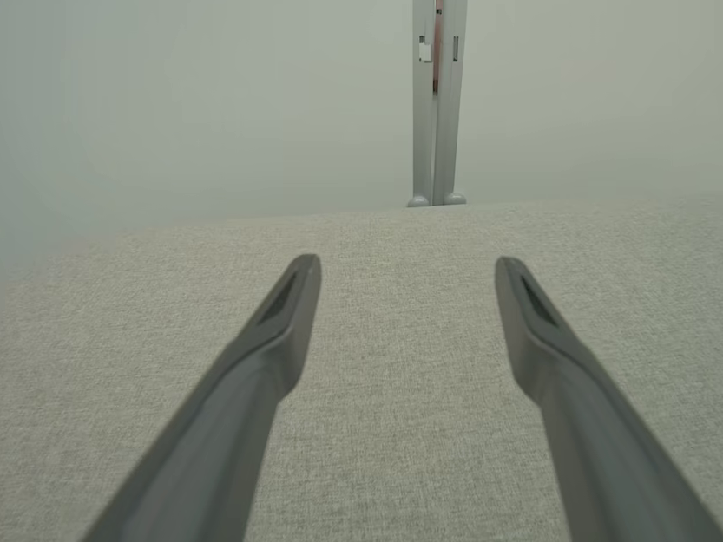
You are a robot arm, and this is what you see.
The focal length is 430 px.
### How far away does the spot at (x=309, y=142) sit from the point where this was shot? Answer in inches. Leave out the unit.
27.2

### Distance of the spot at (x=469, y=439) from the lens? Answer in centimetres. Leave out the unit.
20.7

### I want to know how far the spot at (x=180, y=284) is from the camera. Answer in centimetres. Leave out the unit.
33.4

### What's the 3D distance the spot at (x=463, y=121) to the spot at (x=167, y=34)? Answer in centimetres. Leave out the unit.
46.2

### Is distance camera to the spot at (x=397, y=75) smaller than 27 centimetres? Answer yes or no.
No.

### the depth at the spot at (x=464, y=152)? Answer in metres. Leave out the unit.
0.716

